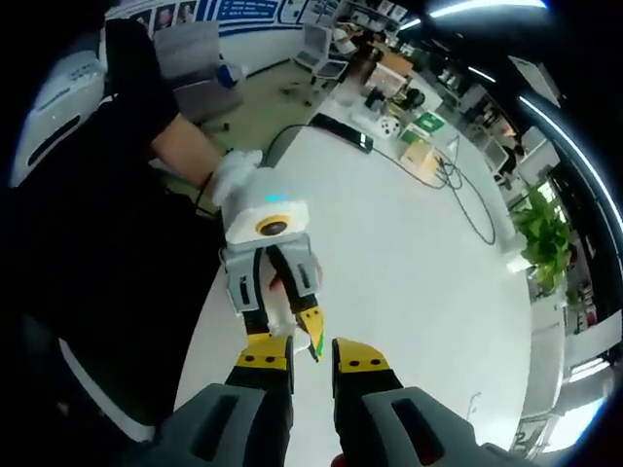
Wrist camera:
Question: Which is the closer of the two, the surface at (376, 96) or the surface at (338, 368)?
Answer: The surface at (338, 368)

Question: From the camera, how far is the surface at (380, 174)?
Answer: 0.441 m

Question: depth from camera for the surface at (407, 362)
Answer: 0.273 m

Question: How much distance separates the camera from the surface at (258, 195)?
Answer: 0.143 m

Question: Which object, the surface at (296, 94) or the surface at (354, 270), has more distance to the camera?
Answer: The surface at (296, 94)

Question: Judging from the image, how far is the surface at (354, 270) from the surface at (258, 195)?
Answer: 0.211 m

Question: How far would I have to move to get from the surface at (338, 368) to the surface at (296, 94) in a straight line?
Answer: 2.629 m

